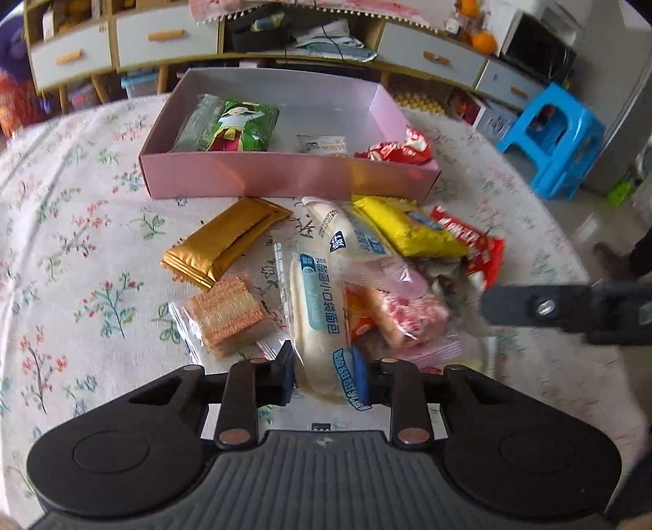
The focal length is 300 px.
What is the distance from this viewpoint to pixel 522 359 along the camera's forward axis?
0.664 feet

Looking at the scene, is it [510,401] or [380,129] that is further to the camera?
[380,129]

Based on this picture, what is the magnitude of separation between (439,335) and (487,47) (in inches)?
50.55

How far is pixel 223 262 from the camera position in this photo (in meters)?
0.18

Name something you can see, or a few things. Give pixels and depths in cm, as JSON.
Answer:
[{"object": "floral-clothed table", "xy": [82, 228], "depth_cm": 18.9}, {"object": "pink box", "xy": [285, 175], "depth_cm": 22.6}, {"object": "bread packet", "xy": [314, 310], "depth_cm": 13.8}]

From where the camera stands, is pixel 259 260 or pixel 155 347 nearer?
pixel 155 347

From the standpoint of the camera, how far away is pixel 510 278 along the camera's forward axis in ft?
0.82

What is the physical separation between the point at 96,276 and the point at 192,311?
0.09 meters

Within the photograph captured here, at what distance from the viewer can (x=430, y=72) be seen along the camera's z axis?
928 millimetres

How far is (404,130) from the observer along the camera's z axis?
29.6 cm

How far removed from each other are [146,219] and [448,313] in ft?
0.73

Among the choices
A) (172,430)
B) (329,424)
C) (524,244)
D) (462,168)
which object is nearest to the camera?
(172,430)

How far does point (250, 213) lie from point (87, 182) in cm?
17.9

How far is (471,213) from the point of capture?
0.29 metres

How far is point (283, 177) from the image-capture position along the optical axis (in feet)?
0.74

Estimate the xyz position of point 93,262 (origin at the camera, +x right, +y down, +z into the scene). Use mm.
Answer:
(-169, -11, 177)

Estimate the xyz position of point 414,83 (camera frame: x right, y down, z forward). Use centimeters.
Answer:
(44.8, -95.5, 122.7)

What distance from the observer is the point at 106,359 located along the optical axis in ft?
0.48
